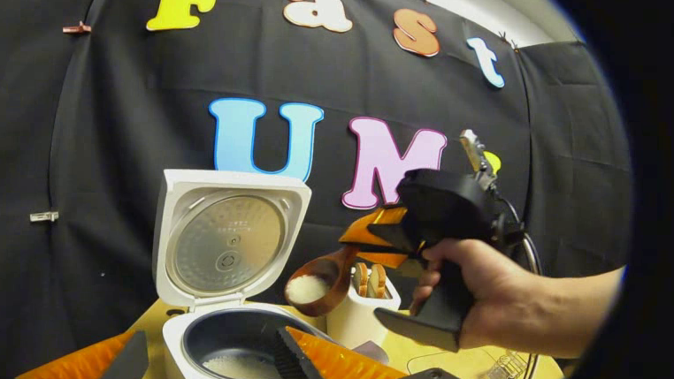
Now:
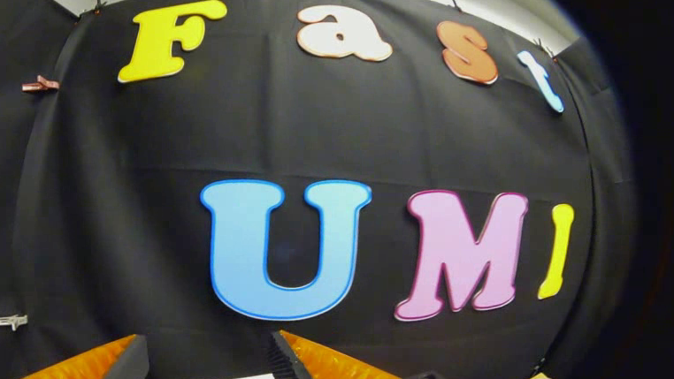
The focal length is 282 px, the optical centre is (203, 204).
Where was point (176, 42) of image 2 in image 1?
[193, 5]
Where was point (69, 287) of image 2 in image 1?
[100, 181]
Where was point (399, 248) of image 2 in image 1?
[343, 153]
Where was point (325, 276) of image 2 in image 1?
[292, 164]
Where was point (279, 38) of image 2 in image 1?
[270, 9]
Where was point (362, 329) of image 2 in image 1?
[319, 212]
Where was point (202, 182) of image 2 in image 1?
[210, 98]
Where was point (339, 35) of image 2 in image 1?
[314, 12]
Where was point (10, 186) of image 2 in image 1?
[52, 104]
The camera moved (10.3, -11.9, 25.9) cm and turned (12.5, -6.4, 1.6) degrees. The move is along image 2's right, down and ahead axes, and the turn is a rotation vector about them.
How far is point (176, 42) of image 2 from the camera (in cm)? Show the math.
Match in image 1: (193, 5)
Lens distortion: too large to triangulate
Estimated depth ≈ 61.8 cm
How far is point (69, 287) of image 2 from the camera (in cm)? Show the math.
Match in image 1: (100, 181)
Lens distortion: too large to triangulate
Estimated depth ≈ 61.4 cm
